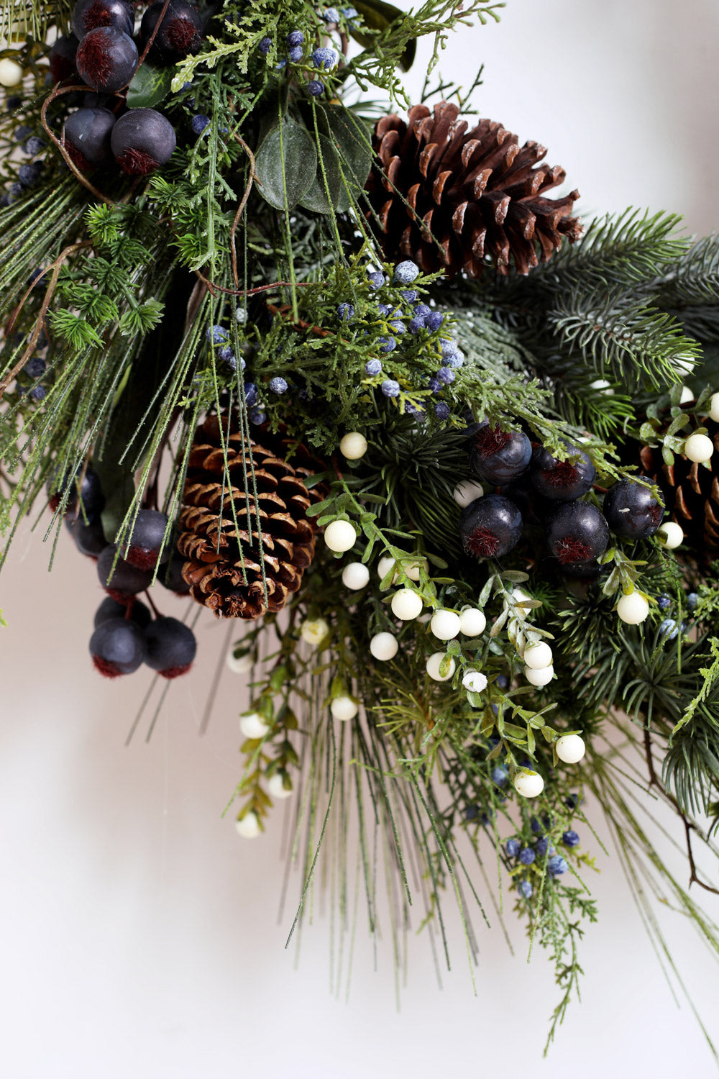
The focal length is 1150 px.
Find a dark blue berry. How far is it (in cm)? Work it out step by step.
Location: (107, 60)
Edge pixels: (103, 26), (109, 92)
Apparent size = √((109 − 103)² + (92 − 26)²) = 66 px
Real size ≈ 2.1 cm
Depth = focal length × real size ÷ apparent size = 1150 × 2.1 ÷ 66 = 36.6 cm
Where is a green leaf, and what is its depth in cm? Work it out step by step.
Location: (288, 159)
Edge pixels: (280, 208), (292, 120)
Apparent size = √((292 − 280)² + (208 − 120)²) = 89 px
Real size ≈ 2.9 cm
Depth = focal length × real size ÷ apparent size = 1150 × 2.9 ÷ 89 = 37.5 cm
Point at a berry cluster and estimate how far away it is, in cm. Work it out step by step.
Location: (125, 584)
Edge pixels: (82, 474), (164, 677)
Apparent size = √((164 − 82)² + (677 − 474)²) = 219 px
Real size ≈ 8.1 cm
Depth = focal length × real size ÷ apparent size = 1150 × 8.1 ÷ 219 = 42.5 cm
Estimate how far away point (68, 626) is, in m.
0.54
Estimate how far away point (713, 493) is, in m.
0.39
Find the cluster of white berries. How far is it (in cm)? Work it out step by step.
Location: (563, 752)
Edge pixels: (516, 792), (582, 738)
Apparent size = √((582 − 516)² + (792 − 738)²) = 85 px
Real size ≈ 2.7 cm
Depth = focal length × real size ÷ apparent size = 1150 × 2.7 ÷ 85 = 36.5 cm
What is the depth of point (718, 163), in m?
0.51
